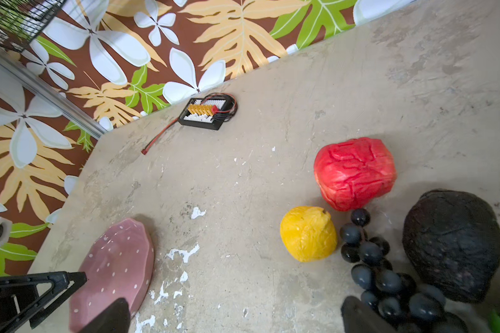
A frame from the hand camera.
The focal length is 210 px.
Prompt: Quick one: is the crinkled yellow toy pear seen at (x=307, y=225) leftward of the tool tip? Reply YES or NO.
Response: NO

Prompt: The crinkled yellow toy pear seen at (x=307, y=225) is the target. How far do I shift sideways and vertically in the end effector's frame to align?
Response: 2.8 inches right, 1.5 inches down

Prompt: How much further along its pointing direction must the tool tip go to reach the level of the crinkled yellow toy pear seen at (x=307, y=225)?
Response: 4.4 inches

